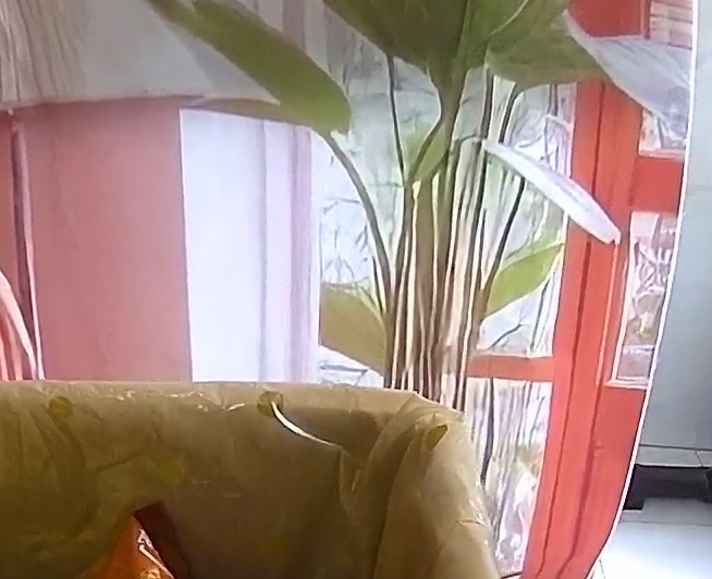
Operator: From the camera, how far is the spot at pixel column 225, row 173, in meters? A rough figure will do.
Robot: 0.53 m
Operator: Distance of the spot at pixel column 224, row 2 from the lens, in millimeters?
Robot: 489 mm
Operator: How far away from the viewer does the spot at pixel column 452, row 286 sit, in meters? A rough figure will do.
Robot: 0.58 m
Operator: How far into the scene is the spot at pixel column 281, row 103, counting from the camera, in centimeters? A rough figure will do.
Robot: 52 cm
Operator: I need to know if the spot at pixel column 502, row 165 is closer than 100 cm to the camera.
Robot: yes
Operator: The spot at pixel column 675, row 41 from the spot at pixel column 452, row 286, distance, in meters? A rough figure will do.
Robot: 0.26 m
